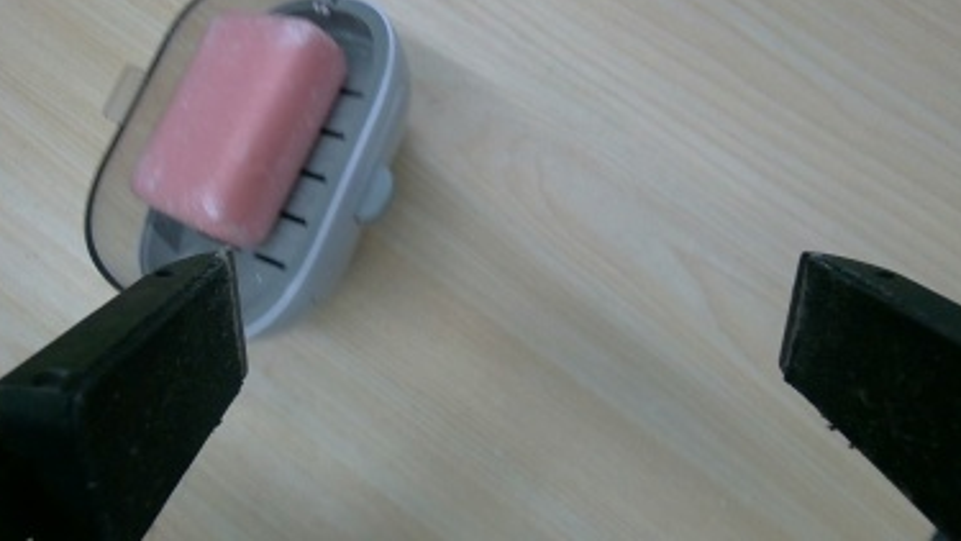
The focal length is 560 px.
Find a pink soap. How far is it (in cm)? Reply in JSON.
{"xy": [249, 106], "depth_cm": 17.9}
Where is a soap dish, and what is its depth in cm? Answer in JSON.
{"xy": [293, 267], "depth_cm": 18.3}
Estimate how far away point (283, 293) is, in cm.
18.1
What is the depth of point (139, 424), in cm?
6.5
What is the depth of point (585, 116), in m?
0.245
